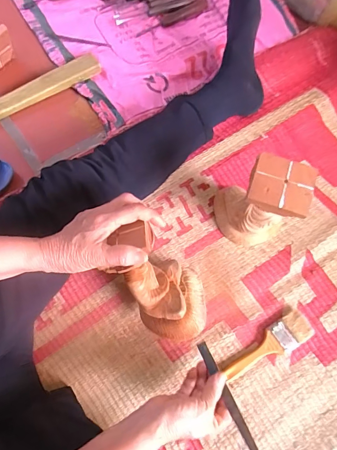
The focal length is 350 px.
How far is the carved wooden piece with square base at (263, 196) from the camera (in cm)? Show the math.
Edge pixels: (224, 236), (307, 164)
True span ≈ 16.7 cm
Apparent span = √((307 - 224)² + (236 - 164)²) = 110 px
Distance from the camera = focal length × true span / apparent span = 350 × 16.7 / 110 = 53.1 cm
